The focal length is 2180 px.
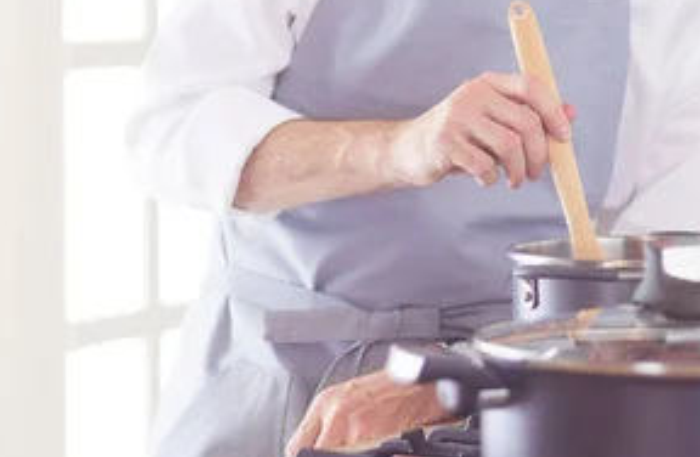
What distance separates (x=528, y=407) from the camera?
4.47 feet

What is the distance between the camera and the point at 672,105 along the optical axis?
2475 millimetres

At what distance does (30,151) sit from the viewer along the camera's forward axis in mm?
3316

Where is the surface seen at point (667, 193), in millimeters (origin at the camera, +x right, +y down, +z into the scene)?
(356, -40, 2445)

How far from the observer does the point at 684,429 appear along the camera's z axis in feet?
4.30

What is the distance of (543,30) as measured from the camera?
235cm

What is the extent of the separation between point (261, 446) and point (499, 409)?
3.11 feet

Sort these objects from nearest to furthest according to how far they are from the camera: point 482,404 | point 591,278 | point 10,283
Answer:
point 482,404 → point 591,278 → point 10,283

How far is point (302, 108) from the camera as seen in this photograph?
7.78 feet

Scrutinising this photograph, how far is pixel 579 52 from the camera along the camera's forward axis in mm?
2383

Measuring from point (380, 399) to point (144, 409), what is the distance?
207 cm

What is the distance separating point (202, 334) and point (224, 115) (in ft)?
1.07

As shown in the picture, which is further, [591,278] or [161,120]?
[161,120]

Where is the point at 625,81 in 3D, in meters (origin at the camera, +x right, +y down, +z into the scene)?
(0.31, -0.16, 2.41)

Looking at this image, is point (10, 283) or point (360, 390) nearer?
point (360, 390)

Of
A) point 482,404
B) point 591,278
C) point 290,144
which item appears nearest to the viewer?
point 482,404

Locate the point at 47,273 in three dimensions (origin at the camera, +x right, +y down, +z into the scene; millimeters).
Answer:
(-466, 69, 3367)

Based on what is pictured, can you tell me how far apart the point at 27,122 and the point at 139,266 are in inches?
25.0

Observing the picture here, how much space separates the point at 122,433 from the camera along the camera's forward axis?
3.87 meters

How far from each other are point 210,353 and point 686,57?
2.08 feet

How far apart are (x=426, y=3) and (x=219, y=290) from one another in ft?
1.30

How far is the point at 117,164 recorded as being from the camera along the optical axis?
151 inches

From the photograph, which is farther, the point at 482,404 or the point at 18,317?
the point at 18,317
